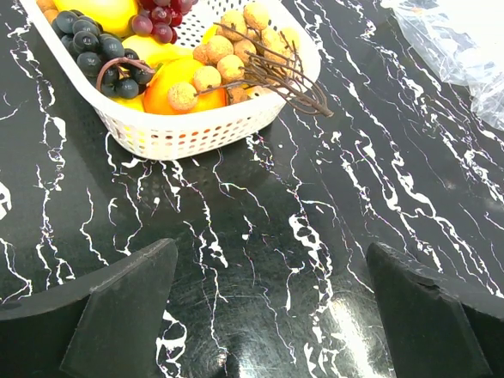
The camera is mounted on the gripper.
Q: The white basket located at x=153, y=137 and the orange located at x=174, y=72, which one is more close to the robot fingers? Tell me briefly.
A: The closer one is the white basket.
